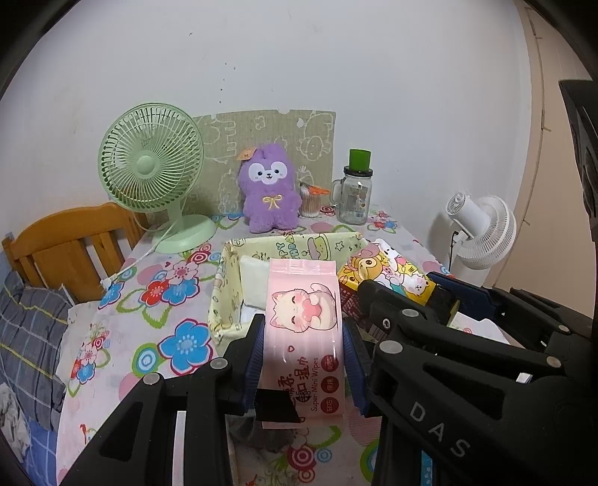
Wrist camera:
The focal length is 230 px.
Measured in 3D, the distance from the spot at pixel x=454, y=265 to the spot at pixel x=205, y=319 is 0.84 m.
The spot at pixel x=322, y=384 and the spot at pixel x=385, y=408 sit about 0.05 m from each other.
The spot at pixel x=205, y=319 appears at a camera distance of 0.32 m.
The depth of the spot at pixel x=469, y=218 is 0.60 m.
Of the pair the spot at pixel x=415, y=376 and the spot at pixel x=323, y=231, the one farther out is the spot at pixel x=323, y=231.
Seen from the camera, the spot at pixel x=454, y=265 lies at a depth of 0.73 m.
